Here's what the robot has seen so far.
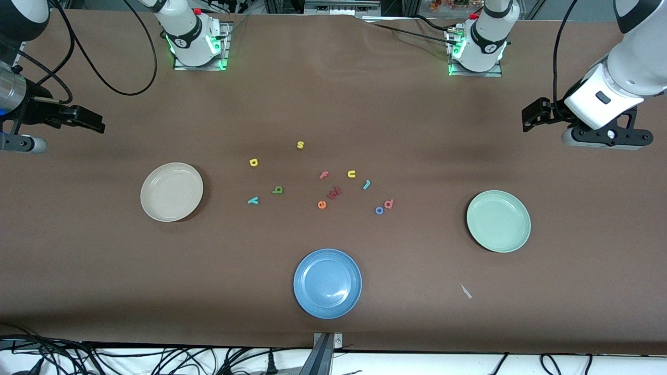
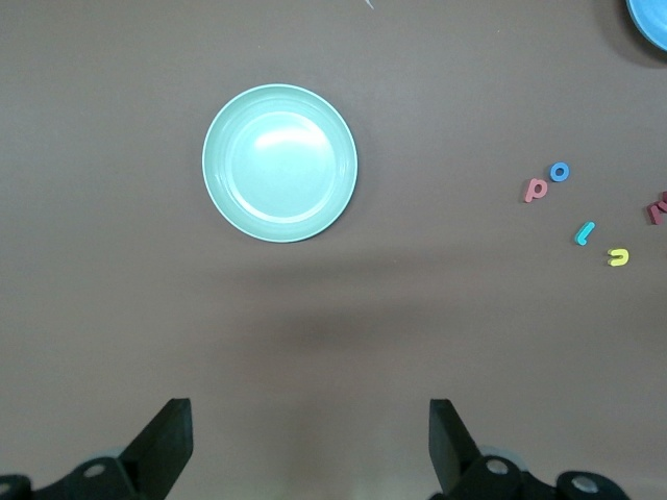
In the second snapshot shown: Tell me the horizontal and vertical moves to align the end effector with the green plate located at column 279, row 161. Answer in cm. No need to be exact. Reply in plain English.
In its own frame, the gripper should go toward the green plate located at column 279, row 161 by 7cm to the left and 15cm up.

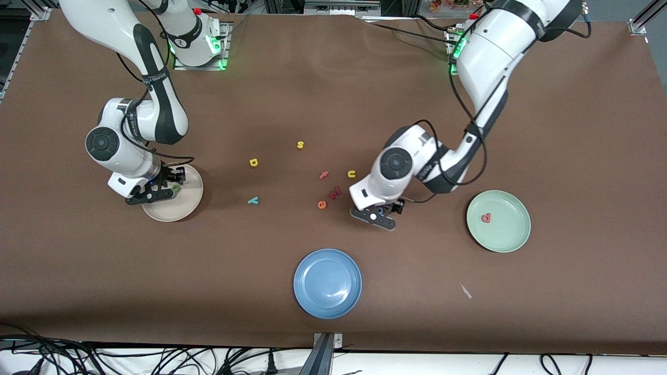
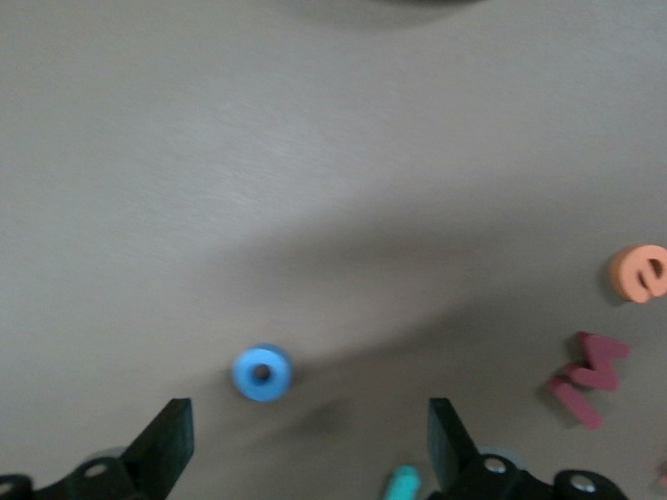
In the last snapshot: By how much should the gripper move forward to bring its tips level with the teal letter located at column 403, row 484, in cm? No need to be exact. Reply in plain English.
Looking down the gripper's axis, the fingertips are behind the teal letter located at column 403, row 484 by 2cm.

